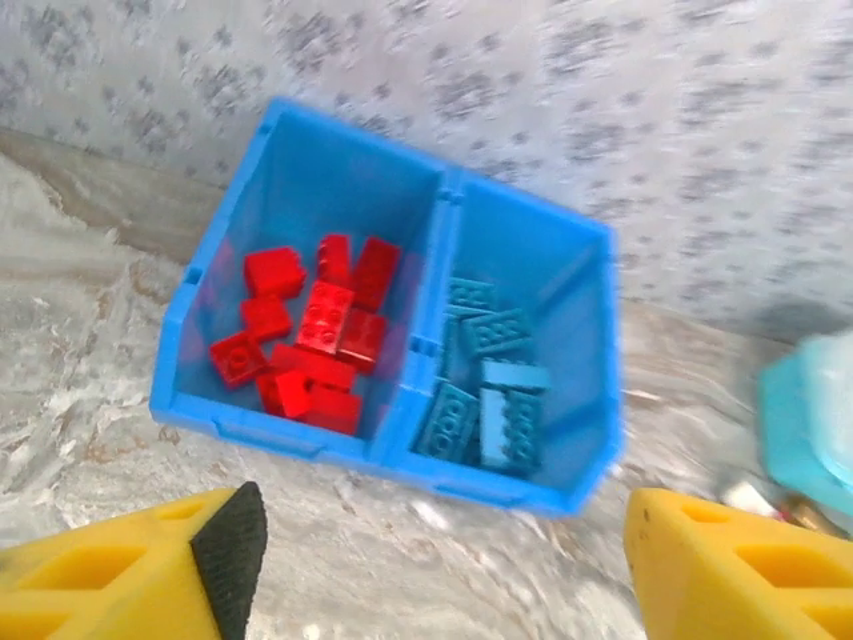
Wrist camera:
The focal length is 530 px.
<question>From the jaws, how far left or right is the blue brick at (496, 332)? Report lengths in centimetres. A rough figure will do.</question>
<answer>right by 5</answer>
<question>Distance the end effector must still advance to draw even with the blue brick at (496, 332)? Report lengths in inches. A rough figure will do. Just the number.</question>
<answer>14</answer>
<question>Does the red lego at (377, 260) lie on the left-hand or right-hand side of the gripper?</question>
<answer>left</answer>
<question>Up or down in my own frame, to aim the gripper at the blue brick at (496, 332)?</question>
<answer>down</answer>
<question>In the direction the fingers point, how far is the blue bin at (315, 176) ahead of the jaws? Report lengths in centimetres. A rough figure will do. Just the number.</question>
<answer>38</answer>
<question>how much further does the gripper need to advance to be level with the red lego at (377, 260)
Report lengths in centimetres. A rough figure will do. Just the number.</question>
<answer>38</answer>
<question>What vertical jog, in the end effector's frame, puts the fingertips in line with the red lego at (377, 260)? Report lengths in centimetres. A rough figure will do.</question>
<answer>down by 8</answer>
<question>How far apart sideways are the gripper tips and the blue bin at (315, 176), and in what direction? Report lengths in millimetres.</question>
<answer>left by 106</answer>
